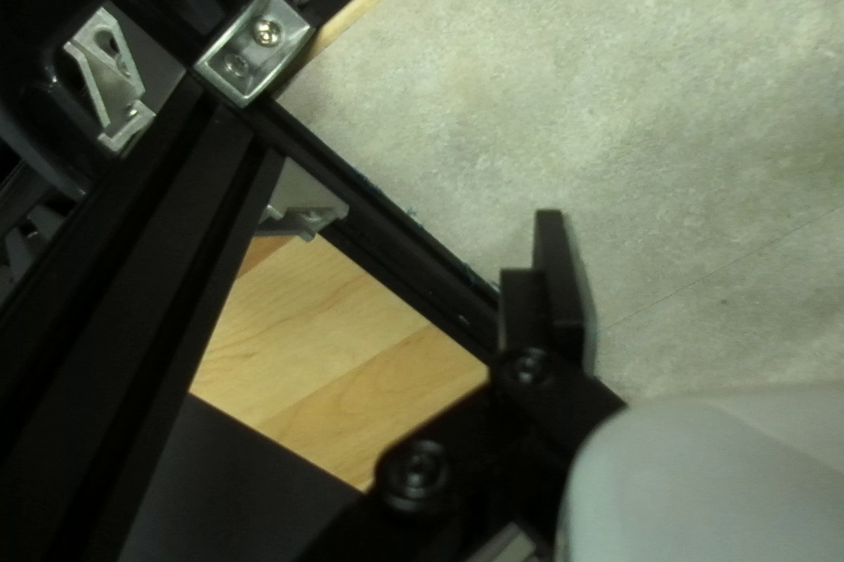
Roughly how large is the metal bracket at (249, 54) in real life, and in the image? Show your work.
Actual span ≈ 3.5 cm
Endpoints: (219, 90), (292, 7)
Span in pixels = sqrt((292 - 219)^2 + (90 - 7)^2) = 111 px
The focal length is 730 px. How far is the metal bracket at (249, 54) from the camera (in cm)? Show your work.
Depth = focal length * actual span / span in pixels = 730 * 3.5 / 111 = 23.0 cm
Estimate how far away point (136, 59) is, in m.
0.207
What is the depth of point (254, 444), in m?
0.594
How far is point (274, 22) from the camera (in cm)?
22.9
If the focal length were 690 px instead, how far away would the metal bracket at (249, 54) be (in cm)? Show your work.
Depth = focal length * actual span / span in pixels = 690 * 3.5 / 111 = 21.8 cm
